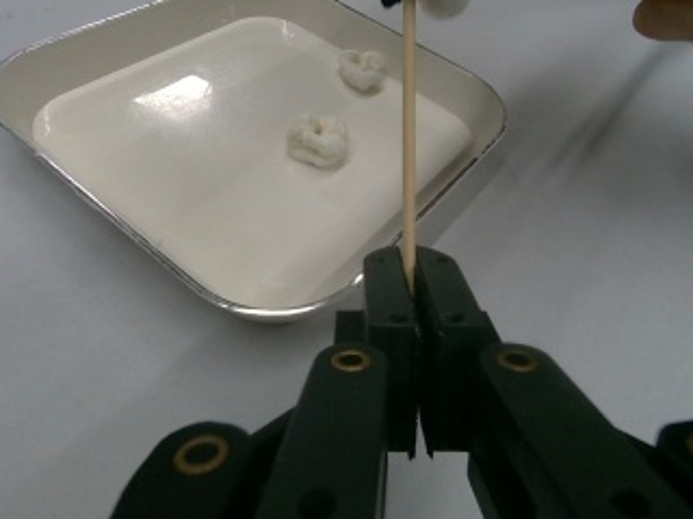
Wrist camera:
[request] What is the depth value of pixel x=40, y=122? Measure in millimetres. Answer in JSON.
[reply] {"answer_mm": 173}
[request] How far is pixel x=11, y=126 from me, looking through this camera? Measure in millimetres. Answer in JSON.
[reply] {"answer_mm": 148}
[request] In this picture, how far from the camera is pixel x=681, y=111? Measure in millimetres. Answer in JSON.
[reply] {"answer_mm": 244}
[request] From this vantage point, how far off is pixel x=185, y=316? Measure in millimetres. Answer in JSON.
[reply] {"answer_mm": 139}
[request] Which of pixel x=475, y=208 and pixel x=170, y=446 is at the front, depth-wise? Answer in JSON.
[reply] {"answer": "pixel x=170, y=446"}
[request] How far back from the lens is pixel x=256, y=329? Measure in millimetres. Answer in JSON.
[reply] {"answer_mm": 140}
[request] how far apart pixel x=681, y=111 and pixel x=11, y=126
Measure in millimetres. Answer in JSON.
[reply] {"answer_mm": 301}
